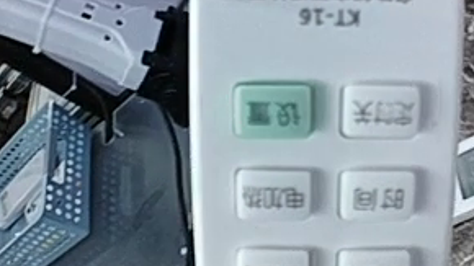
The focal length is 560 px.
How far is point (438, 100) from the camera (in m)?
0.07
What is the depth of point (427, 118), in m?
0.07
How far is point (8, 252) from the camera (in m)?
0.67
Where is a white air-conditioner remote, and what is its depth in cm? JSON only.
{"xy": [324, 79], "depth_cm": 7.0}
